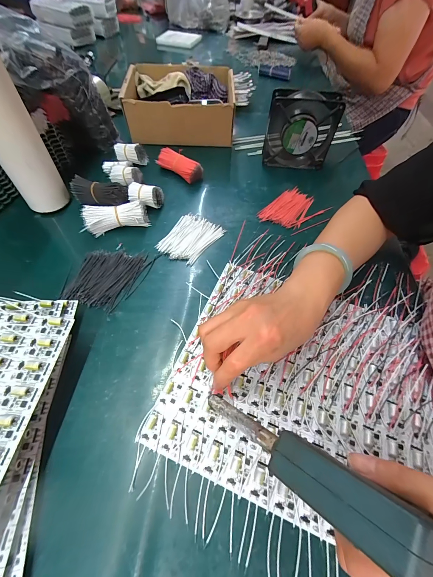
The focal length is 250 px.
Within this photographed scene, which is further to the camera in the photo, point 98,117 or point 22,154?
point 98,117

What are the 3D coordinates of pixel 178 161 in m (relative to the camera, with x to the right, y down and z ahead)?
(-0.069, -0.233, 0.455)

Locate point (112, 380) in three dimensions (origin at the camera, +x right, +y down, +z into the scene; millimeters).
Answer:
(-113, 100, 270)

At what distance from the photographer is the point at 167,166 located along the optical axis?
18.45 inches

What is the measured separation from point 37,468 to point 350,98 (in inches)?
47.43

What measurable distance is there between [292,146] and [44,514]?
1.965 ft

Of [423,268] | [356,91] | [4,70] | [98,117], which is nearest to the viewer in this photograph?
[4,70]

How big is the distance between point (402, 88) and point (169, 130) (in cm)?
84.3

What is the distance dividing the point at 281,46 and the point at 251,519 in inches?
50.41

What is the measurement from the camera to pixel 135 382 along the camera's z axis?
0.271 metres

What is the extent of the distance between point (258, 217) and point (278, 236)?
53 millimetres

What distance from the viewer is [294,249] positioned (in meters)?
0.382

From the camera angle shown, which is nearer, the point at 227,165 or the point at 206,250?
the point at 206,250

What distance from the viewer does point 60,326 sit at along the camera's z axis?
0.250 metres

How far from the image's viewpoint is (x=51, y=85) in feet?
1.183

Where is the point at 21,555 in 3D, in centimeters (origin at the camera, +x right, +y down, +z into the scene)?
(-14.8, 20.2, 18.8)

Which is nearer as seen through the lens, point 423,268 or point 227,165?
point 227,165

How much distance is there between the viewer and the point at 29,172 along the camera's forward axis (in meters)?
0.347

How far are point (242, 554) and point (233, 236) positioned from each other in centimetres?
35.6

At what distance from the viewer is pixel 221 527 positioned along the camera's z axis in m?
0.209

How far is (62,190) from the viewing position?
1.294ft

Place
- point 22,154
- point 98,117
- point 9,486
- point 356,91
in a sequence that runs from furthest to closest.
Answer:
point 356,91 > point 98,117 > point 22,154 > point 9,486

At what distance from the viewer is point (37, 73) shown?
1.103 ft
